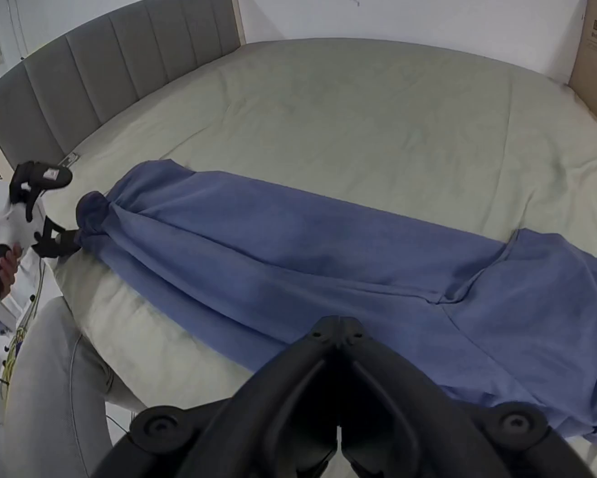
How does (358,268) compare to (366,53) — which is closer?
(358,268)

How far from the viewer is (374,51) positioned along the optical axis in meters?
0.65

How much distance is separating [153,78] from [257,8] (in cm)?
61.2

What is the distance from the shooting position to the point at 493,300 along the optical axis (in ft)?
0.52

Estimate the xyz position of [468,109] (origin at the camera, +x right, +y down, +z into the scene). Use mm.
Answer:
(308, -234, 360)

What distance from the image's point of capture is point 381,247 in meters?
0.21

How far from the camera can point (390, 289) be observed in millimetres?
188

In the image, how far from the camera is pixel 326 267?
21.3 centimetres

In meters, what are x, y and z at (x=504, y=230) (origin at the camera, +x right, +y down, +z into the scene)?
(0.209, -0.004, 0.207)

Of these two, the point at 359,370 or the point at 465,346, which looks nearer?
the point at 359,370

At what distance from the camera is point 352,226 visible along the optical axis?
0.23m

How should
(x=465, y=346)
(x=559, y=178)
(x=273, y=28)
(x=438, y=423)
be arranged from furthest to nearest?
(x=273, y=28) > (x=559, y=178) > (x=465, y=346) > (x=438, y=423)

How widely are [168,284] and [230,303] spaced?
0.245ft

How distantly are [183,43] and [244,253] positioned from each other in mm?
1019

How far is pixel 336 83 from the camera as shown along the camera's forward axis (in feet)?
1.58

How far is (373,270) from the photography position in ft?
0.66

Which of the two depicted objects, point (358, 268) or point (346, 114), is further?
point (346, 114)

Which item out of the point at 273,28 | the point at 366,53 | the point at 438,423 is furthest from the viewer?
the point at 273,28

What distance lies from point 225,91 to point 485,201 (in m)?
0.60

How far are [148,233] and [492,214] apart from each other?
378 millimetres

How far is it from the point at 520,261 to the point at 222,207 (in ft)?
0.98

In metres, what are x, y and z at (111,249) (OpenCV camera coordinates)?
(-0.232, 0.019, 0.270)

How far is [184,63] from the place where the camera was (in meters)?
0.82
